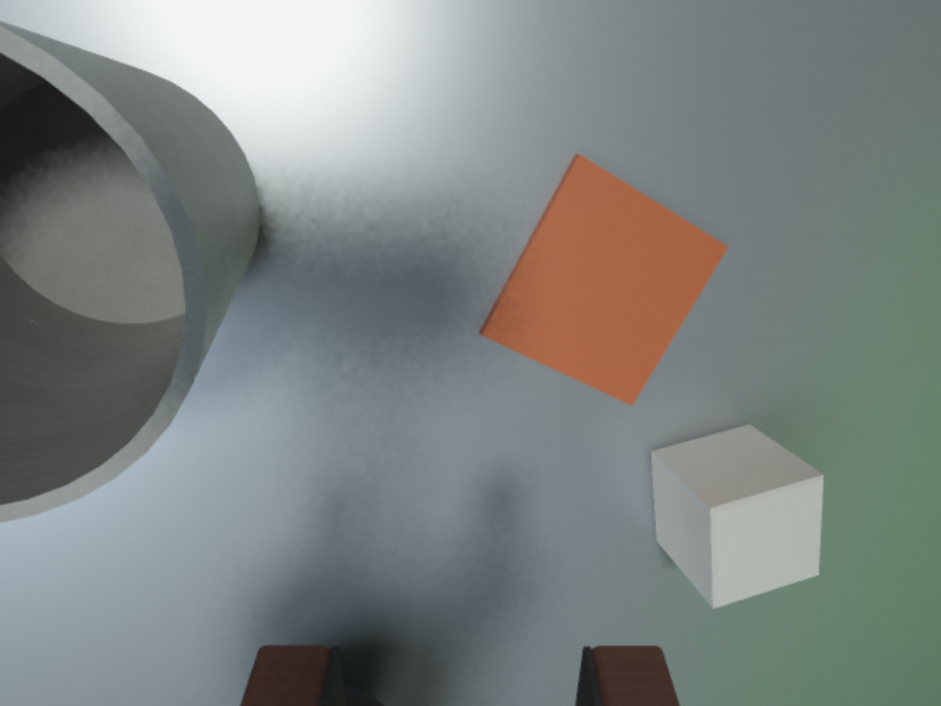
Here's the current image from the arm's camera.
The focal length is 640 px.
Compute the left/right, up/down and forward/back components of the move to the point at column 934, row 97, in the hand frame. 173 millimetres right / 78 millimetres up / 176 millimetres forward
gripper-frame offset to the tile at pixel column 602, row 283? 49 millimetres right / 21 millimetres up / 136 millimetres forward
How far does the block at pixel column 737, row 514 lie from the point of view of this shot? About 220 millimetres
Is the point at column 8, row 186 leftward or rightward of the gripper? Left
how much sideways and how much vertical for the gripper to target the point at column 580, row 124 38 millimetres right / 73 millimetres up
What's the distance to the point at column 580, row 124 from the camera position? About 208 millimetres
